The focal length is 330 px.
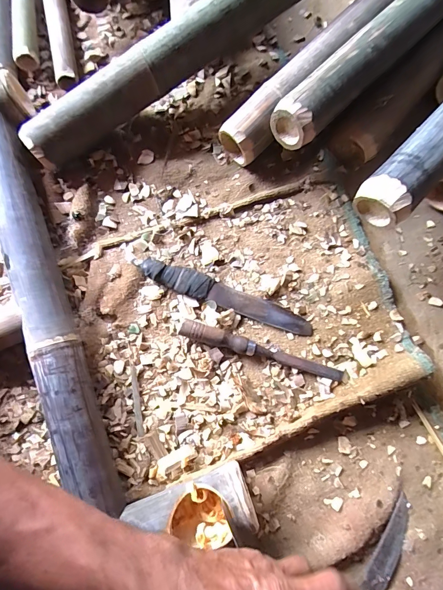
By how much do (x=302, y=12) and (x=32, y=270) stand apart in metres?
0.614

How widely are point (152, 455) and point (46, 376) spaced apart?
173 millimetres

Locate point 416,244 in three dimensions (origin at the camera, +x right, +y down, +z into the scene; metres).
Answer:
(0.295, -0.077, 0.507)

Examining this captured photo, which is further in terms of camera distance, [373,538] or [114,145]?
[114,145]

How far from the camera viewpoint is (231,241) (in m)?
0.509

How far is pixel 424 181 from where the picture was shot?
38.7 centimetres

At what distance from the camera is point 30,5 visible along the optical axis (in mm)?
543

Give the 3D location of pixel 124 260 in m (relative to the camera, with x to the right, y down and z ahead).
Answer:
(-0.144, -0.052, 0.501)

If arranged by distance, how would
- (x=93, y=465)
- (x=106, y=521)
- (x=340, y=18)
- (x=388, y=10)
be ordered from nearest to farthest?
(x=106, y=521) < (x=93, y=465) < (x=388, y=10) < (x=340, y=18)

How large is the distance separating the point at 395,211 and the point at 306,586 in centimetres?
37.6

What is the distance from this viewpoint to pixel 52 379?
0.410m

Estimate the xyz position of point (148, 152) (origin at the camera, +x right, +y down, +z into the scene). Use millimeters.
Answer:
(-114, -223, 523)

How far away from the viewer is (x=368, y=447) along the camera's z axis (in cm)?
45.5

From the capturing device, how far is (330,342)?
0.480m

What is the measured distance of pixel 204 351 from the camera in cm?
47.6

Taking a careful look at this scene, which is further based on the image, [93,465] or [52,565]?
[93,465]

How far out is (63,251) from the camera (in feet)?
1.659

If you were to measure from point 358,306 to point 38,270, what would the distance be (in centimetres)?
44.3

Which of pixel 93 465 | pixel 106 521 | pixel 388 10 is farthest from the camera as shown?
pixel 388 10

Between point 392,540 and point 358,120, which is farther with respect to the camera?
point 358,120

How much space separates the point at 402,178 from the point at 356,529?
0.433m

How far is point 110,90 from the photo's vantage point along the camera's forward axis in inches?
18.29

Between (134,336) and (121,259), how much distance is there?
11.7cm
